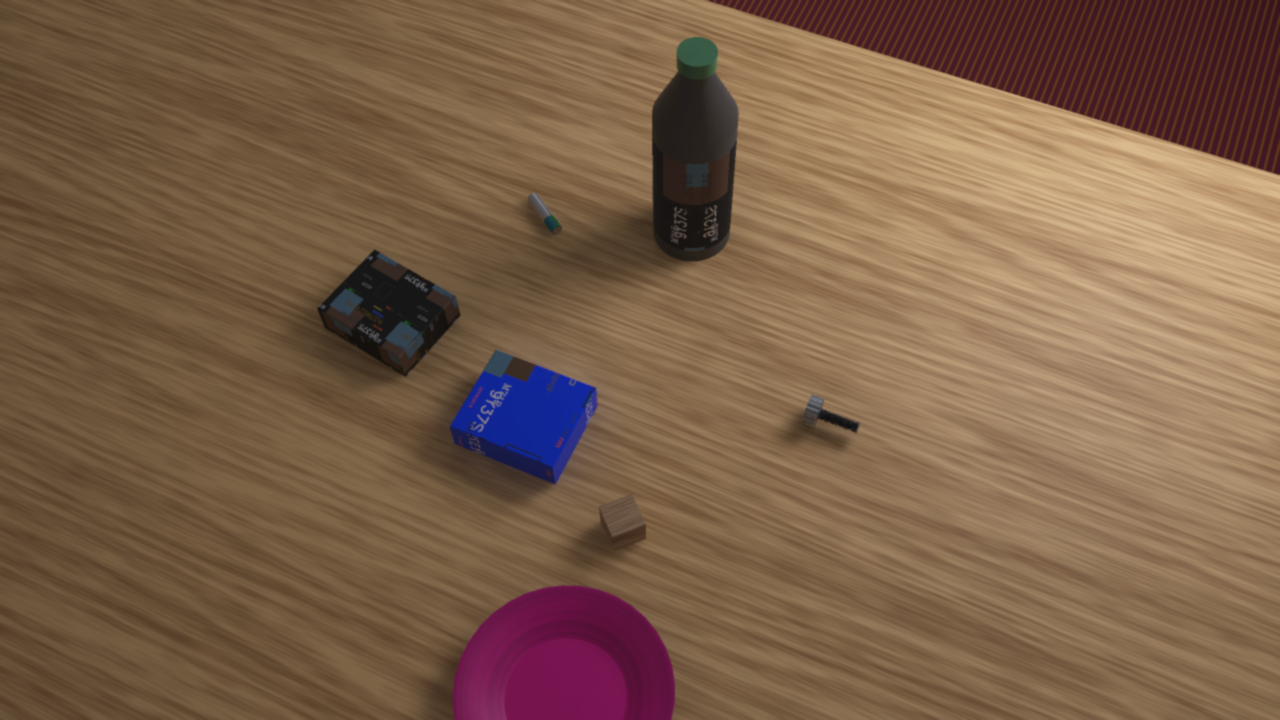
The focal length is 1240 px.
the box at 524,416 span across = 94 mm
the cube at 622,522 compared to the battery at 544,213, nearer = The cube
depth to the box at 524,416 = 945 mm
